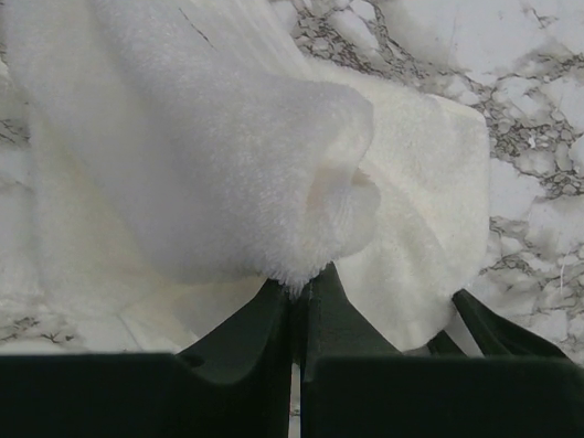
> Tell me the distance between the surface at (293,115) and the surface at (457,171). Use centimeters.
Around 19cm, point to point.
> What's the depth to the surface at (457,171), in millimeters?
That's 304mm.
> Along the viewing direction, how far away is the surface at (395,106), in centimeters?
I'd say 28cm.
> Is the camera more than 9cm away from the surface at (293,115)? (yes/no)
Yes
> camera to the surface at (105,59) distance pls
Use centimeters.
Maybe 20cm.
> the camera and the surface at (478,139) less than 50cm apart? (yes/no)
Yes
